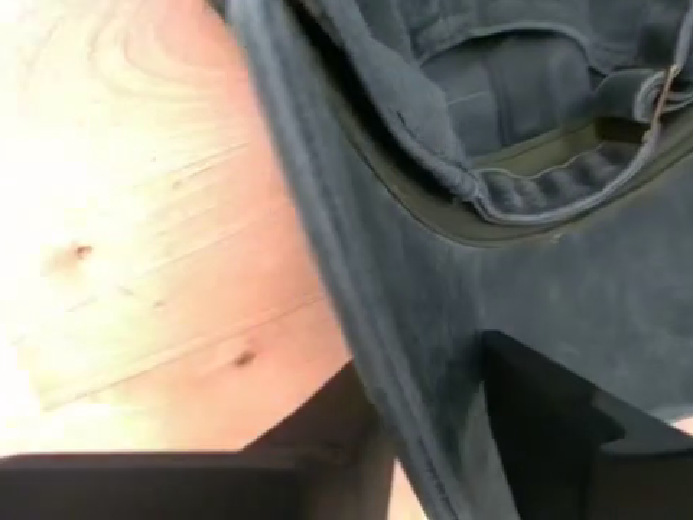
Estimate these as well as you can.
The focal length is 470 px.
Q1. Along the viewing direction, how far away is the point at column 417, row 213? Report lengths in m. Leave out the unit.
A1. 0.102

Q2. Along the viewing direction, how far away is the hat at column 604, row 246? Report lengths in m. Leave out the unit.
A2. 0.120

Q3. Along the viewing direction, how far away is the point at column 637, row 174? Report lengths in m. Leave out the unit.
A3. 0.113

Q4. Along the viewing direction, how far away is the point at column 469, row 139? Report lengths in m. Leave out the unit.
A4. 0.116

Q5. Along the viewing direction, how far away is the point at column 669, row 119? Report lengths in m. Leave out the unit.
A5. 0.109

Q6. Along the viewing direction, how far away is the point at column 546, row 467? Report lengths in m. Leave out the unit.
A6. 0.068

